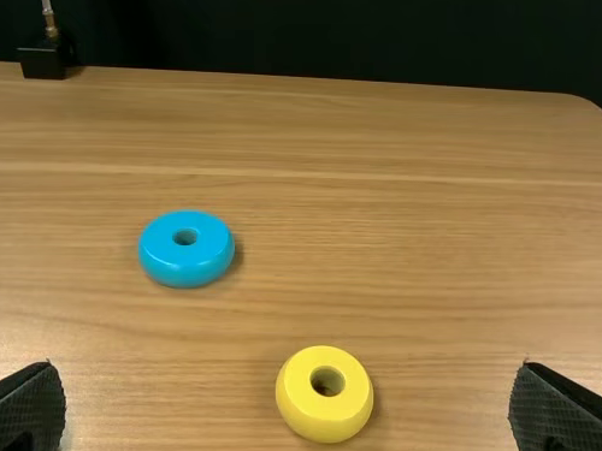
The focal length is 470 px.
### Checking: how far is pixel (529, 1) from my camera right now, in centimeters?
Around 65.2 cm.

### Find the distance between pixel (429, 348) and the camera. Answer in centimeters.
Its depth is about 28.3 cm.

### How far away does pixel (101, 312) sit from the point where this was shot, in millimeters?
That's 277 mm.

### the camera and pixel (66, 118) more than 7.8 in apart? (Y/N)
Y

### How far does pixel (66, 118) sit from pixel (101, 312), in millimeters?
I'd say 268 mm.

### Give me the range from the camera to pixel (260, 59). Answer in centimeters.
I'd estimate 69.0 cm.

